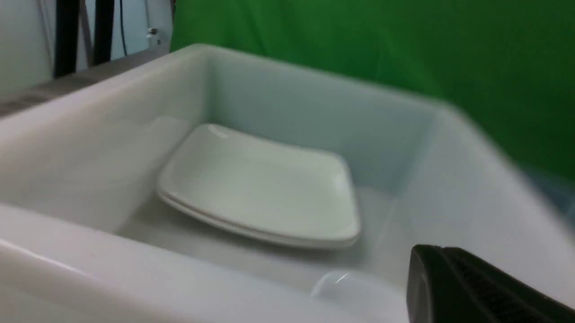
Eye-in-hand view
From the viewpoint of this photo, the white tub at (89, 269) is 14.1 cm away.
The distance between the lens and point (301, 257) is 43.2 cm.
Comparing point (81, 224) and point (351, 171), the smaller distance from the camera belongs to point (81, 224).
In camera coordinates, point (275, 41) has a depth of 62.6 cm.
Point (233, 205) lies at roughly 44.8 cm from the camera.
